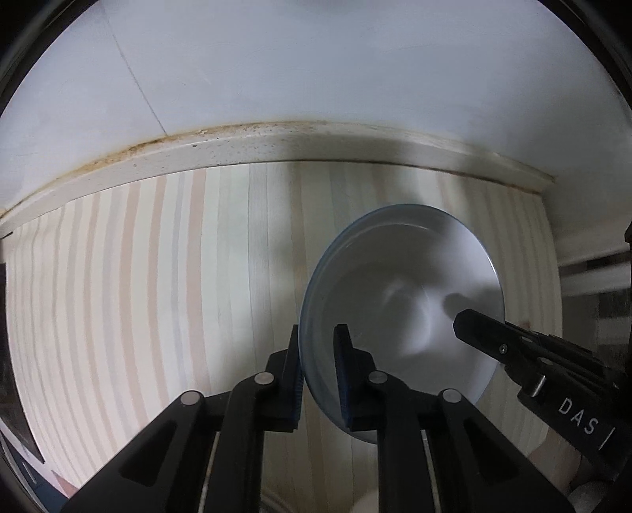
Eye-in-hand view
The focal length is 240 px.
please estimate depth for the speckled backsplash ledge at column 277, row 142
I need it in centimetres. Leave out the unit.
21.7
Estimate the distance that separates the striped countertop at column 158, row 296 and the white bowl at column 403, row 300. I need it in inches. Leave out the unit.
8.3
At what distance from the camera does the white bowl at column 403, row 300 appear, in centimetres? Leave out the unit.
15.8
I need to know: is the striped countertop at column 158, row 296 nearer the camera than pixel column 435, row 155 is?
Yes
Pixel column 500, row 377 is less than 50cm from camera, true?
Yes
